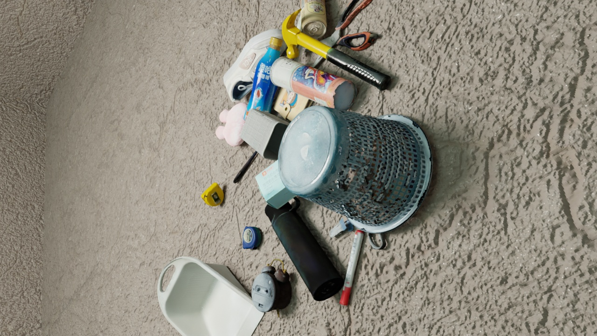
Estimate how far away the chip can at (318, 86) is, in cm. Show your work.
Edge pixels: (271, 69), (353, 98)
Actual span parallel to the image plane ~ 19.4 cm
Apparent span = sqrt((353 - 271)**2 + (98 - 69)**2) = 87 px
Focal length ~ 430 px
Distance = focal length * actual span / apparent span = 430 * 19.4 / 87 = 95.9 cm
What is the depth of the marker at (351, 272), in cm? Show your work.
Edge pixels: (360, 229), (343, 305)
Actual span parallel to the image plane ~ 14.8 cm
Apparent span = sqrt((360 - 343)**2 + (305 - 229)**2) = 78 px
Distance = focal length * actual span / apparent span = 430 * 14.8 / 78 = 81.6 cm
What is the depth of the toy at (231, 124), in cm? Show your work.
Edge pixels: (238, 103), (234, 146)
Actual span parallel to the image plane ~ 12.0 cm
Apparent span = sqrt((238 - 234)**2 + (146 - 103)**2) = 43 px
Distance = focal length * actual span / apparent span = 430 * 12.0 / 43 = 120.0 cm
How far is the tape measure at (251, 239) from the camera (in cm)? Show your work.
Edge pixels: (252, 226), (252, 249)
Actual span parallel to the image plane ~ 5.6 cm
Apparent span = 249 - 226 = 23 px
Distance = focal length * actual span / apparent span = 430 * 5.6 / 23 = 104.7 cm
